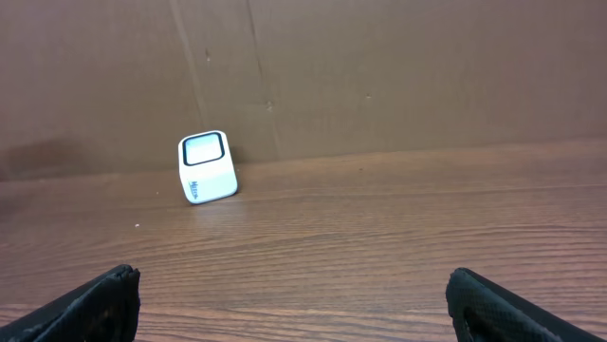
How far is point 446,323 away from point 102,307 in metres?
0.282

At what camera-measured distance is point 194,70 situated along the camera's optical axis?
0.603 m

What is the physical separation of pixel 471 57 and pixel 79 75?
2.535ft

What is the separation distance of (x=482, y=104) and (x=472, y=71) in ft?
0.209

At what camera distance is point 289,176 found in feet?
1.906

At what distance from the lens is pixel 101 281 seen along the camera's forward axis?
3.10 inches

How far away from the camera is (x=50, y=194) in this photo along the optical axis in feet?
2.205

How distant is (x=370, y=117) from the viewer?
0.589 m

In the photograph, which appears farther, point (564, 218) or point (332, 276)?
point (564, 218)

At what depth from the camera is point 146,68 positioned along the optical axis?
61.7 centimetres

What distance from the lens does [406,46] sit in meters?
0.526

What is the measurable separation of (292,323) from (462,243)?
214 millimetres

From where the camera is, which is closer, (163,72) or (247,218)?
(247,218)

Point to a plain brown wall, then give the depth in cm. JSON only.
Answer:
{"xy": [379, 66], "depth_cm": 54.7}

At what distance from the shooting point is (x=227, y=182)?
529mm

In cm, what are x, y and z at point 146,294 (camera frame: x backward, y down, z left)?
(-35.6, 14.5, 18.0)

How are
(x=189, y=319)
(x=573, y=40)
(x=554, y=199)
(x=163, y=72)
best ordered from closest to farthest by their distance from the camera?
(x=189, y=319) < (x=554, y=199) < (x=573, y=40) < (x=163, y=72)

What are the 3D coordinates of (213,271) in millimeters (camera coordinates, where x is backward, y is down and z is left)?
(-375, 124, 106)
